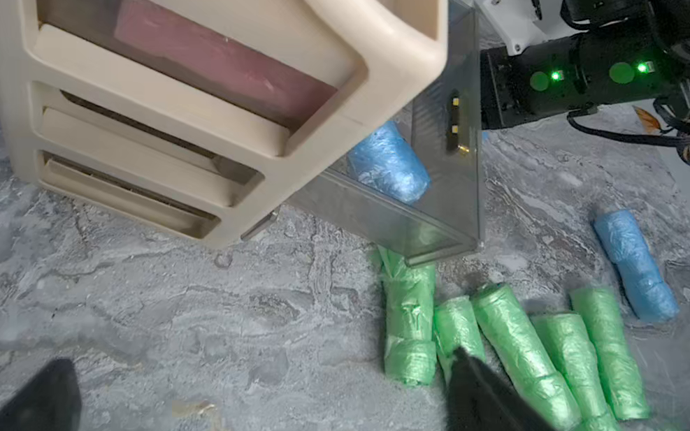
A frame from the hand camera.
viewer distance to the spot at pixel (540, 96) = 39.1 cm.
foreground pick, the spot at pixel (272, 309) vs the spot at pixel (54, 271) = The spot at pixel (54, 271).
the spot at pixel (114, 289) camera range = 30.9 cm.
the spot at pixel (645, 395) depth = 54.7 cm.
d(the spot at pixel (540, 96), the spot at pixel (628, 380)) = 25.6 cm.
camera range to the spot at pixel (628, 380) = 49.0 cm.
